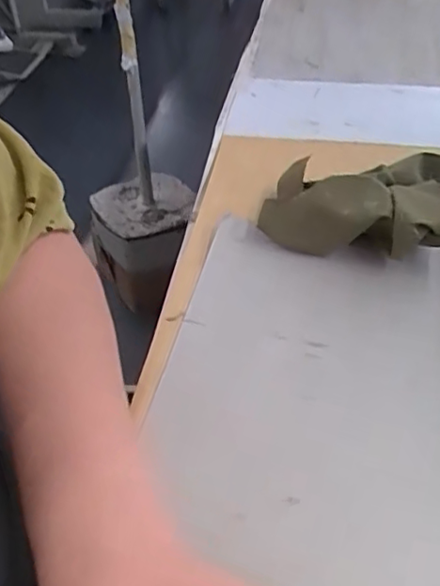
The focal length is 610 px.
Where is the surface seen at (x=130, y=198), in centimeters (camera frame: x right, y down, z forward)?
(-20.7, -21.7, 143.1)

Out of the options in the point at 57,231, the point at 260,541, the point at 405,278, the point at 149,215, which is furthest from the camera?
the point at 149,215

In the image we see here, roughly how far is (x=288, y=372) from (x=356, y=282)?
98mm

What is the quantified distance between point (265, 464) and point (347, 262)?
0.600 feet

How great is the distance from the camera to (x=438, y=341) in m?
0.41

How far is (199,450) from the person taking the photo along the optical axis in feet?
1.12

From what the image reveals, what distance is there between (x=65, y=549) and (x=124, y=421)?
0.08 metres

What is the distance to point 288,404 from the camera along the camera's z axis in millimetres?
383

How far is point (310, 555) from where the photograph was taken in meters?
0.30

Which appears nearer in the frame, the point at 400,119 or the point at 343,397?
the point at 343,397

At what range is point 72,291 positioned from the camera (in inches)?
13.37

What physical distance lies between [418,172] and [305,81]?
250 millimetres

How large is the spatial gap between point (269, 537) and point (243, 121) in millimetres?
516

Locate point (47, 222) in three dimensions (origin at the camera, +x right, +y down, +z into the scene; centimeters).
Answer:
(-9.3, -3.8, 33.6)

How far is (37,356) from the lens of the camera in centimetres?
29.2

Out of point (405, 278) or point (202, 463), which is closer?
point (202, 463)

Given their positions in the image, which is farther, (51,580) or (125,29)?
(125,29)

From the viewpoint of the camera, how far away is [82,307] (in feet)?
1.10

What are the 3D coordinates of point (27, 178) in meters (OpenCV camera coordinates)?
(-0.100, -0.059, 0.325)

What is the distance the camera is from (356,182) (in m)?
0.46

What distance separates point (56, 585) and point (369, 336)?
0.869ft

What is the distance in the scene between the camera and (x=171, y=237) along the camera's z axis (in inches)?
53.38

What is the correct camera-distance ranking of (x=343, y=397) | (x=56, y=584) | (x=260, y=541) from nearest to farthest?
(x=56, y=584), (x=260, y=541), (x=343, y=397)
